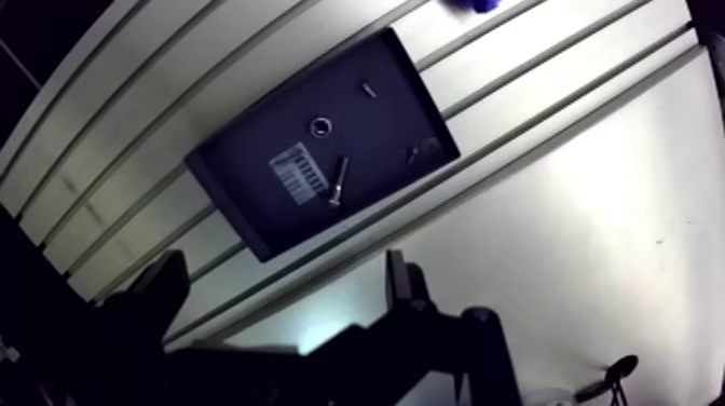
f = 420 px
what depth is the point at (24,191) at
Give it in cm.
Approx. 37.9 cm.
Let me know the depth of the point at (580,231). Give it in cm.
Approx. 39.7 cm.
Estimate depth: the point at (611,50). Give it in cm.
Approx. 32.6 cm.
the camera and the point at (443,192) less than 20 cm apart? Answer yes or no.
No.
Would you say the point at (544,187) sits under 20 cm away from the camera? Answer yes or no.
No.
